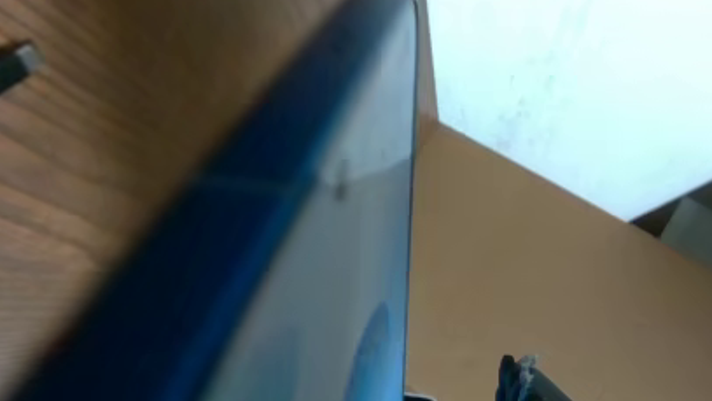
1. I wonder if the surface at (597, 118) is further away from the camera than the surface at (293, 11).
Yes.
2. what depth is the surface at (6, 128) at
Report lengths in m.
0.236
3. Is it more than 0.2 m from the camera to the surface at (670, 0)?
Yes.
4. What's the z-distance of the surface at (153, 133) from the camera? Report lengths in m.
0.320
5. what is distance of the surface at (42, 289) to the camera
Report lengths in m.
0.311
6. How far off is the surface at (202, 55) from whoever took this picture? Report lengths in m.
0.321
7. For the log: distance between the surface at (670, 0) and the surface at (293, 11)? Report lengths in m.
0.268
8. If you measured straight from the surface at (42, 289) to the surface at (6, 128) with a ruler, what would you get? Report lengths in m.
0.110
